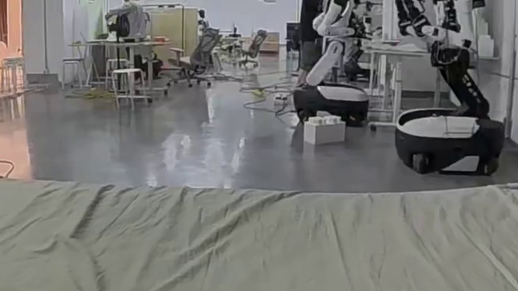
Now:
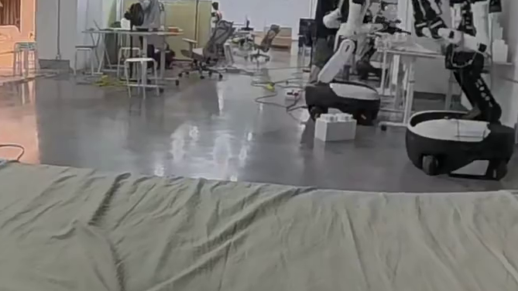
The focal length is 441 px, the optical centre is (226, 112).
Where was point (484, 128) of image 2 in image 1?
[473, 123]
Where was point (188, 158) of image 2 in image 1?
[181, 167]
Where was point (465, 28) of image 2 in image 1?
[449, 24]
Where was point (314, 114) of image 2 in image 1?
[303, 117]
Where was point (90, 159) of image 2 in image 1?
[79, 172]
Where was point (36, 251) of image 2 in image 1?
[18, 266]
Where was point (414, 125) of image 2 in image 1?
[403, 124]
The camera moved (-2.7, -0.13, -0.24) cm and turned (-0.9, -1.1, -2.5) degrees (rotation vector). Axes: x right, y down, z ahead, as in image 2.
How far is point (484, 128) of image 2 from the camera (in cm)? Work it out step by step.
In image 1: (473, 123)
Lens distortion: too large to triangulate
Estimated depth ≈ 245.0 cm
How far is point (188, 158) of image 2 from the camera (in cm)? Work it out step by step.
In image 1: (181, 167)
Lens distortion: small
Corrected for the turn = (181, 167) rotated by (0.9, 1.1, 2.5) degrees = (187, 158)
Parallax in x = 187 − 188 = -1 px, too small to triangulate
Estimated depth ≈ 309.0 cm
